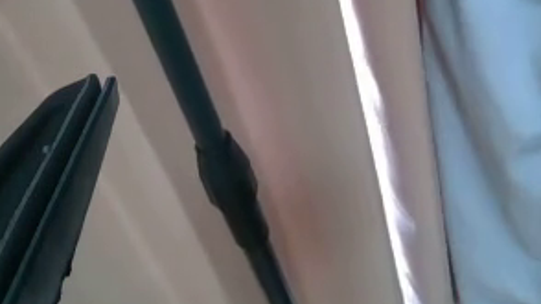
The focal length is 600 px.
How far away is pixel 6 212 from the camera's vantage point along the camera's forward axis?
10.9cm

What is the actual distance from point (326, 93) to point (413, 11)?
0.120 m

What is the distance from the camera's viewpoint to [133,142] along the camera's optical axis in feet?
1.785

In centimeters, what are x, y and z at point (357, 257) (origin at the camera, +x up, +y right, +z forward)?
(-13.3, 11.2, 77.8)

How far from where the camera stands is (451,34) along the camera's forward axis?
0.546 metres

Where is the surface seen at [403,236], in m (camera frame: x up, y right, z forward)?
(-0.105, 0.168, 0.760)

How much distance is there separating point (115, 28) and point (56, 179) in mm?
377

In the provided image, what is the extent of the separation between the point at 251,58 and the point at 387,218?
0.286 metres

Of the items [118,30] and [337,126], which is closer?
[118,30]

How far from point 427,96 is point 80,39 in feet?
1.107

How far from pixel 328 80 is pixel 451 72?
12.2 centimetres

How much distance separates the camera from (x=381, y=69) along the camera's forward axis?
0.569 m

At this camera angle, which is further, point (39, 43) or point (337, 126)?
point (337, 126)

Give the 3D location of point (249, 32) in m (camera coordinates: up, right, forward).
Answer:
(0.113, -0.020, 0.555)

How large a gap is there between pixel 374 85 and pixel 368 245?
0.251m

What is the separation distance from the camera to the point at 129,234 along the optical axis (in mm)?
690

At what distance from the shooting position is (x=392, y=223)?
748mm

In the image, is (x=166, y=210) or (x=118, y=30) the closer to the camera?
(x=118, y=30)

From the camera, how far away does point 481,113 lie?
58.4 centimetres

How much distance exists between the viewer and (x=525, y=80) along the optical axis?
0.528 metres

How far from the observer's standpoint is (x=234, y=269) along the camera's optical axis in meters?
0.708
